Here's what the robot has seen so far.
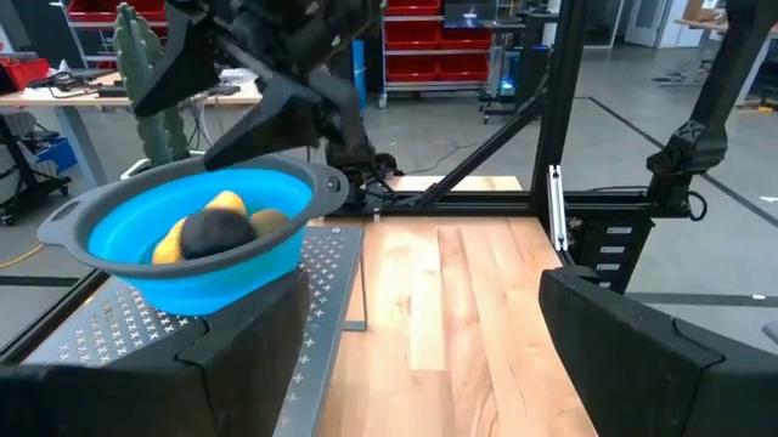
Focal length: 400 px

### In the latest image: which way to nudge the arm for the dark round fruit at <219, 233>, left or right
Left.

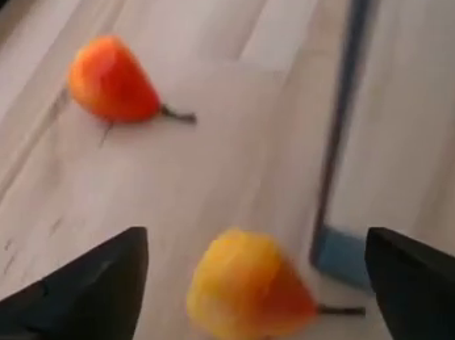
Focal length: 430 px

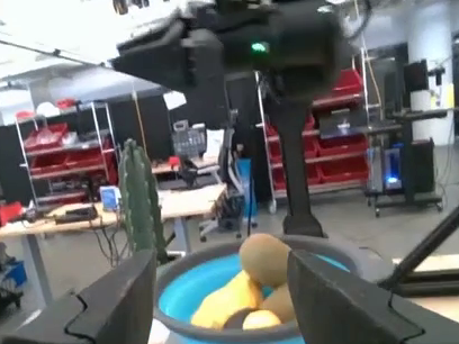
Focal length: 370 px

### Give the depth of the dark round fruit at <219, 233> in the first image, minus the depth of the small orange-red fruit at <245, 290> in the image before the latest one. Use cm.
18.6 cm.

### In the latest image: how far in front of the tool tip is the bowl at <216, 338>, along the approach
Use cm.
11.8 cm.

